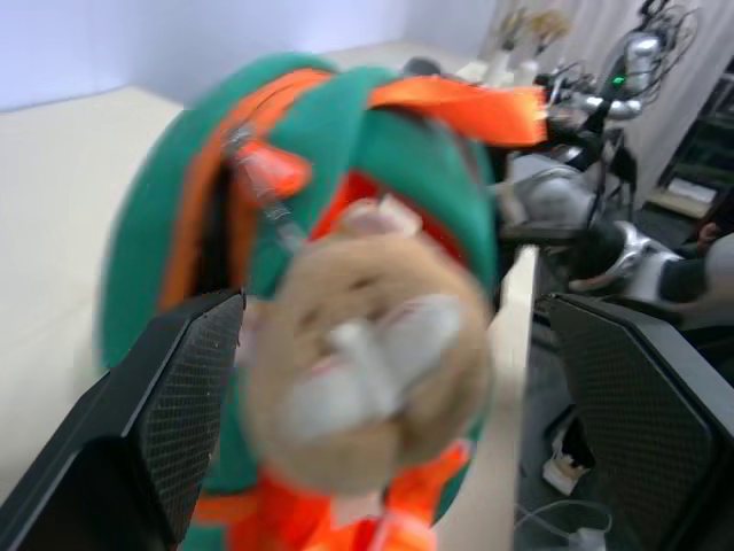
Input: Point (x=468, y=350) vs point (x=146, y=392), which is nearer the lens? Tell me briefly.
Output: Point (x=146, y=392), by the look of it.
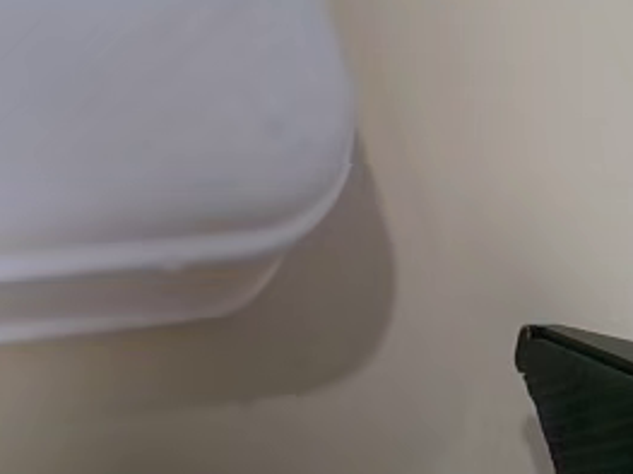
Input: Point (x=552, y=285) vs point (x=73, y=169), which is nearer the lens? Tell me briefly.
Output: Point (x=73, y=169), by the look of it.
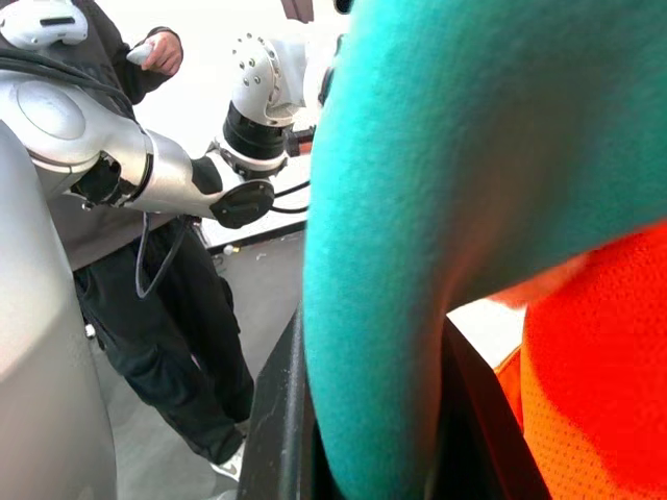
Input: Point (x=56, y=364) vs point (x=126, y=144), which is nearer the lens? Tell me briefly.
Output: Point (x=56, y=364), by the look of it.
